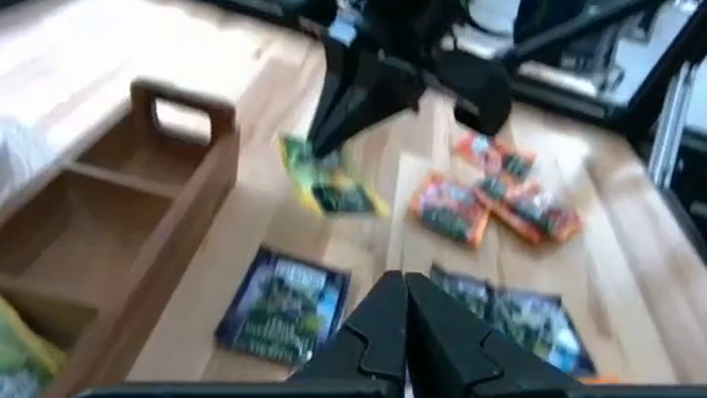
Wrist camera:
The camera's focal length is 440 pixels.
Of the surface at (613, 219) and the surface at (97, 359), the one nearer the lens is the surface at (97, 359).
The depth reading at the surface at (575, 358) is 10.9 inches.
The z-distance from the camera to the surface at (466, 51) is 9.9 inches.
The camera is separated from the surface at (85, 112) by 14.1 inches.
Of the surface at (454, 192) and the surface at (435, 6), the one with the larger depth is the surface at (454, 192).
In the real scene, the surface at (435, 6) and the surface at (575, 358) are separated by 9.6 inches, point to point.
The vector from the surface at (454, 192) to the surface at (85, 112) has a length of 12.3 inches.
